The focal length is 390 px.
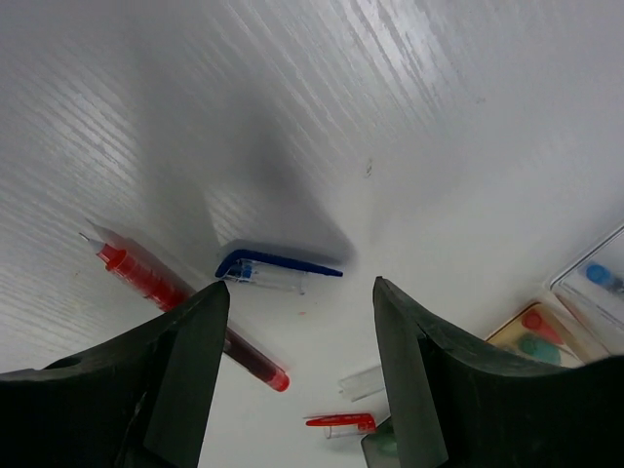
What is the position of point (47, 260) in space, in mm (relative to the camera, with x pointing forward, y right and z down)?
(130, -91, 8)

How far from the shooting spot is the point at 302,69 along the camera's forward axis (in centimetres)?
11.0

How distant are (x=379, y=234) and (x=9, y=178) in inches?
4.92

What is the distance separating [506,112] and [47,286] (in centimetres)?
17.5

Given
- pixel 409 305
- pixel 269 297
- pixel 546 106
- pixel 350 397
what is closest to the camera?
pixel 409 305

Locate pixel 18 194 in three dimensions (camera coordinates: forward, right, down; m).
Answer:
(0.114, -0.088, -0.013)

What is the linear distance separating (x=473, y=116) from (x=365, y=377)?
0.157 metres

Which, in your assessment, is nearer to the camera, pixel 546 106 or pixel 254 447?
pixel 546 106

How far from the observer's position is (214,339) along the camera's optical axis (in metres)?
0.126

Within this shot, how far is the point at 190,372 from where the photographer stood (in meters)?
0.102

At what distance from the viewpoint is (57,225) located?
12.3 centimetres

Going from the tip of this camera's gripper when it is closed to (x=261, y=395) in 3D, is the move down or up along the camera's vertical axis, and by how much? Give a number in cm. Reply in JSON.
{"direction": "down", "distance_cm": 6.8}

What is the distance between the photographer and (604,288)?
0.198 m

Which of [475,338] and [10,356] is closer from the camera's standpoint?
[475,338]

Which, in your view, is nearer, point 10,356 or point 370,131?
point 370,131

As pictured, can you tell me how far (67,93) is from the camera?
0.100 m

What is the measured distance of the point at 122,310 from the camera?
0.496 feet

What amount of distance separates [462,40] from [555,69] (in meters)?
0.039

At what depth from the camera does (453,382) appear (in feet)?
0.205

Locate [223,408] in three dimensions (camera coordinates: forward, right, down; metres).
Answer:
(0.212, -0.050, 0.095)

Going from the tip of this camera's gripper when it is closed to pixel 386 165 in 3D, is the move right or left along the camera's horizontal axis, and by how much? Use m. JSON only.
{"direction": "right", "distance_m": 0.031}

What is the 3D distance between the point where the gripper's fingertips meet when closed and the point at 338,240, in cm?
2.4

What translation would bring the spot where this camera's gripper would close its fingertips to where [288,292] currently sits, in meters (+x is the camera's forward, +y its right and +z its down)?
(0.017, -0.006, 0.005)

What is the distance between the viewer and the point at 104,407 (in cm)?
6.2

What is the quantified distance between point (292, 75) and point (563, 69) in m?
0.093

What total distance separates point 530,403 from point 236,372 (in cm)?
16.9

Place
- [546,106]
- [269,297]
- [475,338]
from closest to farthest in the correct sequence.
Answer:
[475,338] < [546,106] < [269,297]
